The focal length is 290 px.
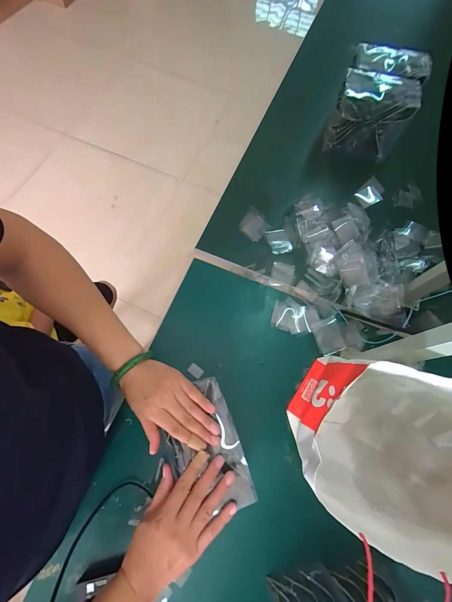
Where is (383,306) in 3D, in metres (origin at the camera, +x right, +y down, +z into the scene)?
(0.356, 0.012, 0.647)

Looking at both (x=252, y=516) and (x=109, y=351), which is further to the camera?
(x=252, y=516)

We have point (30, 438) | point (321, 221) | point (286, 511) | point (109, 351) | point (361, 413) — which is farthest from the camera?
point (321, 221)

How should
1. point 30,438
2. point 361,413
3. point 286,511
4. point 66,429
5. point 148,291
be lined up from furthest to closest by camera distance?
point 148,291
point 361,413
point 286,511
point 66,429
point 30,438

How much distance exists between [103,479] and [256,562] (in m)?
0.31

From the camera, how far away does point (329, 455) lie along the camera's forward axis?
55.2cm

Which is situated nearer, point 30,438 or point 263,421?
point 30,438

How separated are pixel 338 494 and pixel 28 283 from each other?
58.1 centimetres

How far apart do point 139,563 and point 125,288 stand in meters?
1.26

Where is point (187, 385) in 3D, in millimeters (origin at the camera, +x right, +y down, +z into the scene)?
(-57, 126, 429)

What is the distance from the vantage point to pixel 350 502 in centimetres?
48.8

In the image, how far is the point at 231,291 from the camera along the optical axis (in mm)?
648

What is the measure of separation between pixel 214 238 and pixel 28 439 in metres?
0.62

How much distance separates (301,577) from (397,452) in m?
0.27

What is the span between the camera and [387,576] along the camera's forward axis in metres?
0.48

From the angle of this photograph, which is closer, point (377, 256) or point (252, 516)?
point (252, 516)

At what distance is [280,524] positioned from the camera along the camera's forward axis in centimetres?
51.7

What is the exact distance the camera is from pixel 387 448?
20.76 inches

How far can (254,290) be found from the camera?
657mm

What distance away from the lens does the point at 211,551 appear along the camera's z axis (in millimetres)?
517

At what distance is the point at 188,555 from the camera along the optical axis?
1.155 feet

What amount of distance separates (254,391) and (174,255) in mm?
1028

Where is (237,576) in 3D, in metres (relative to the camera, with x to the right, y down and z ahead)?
(0.020, 0.475, 0.493)
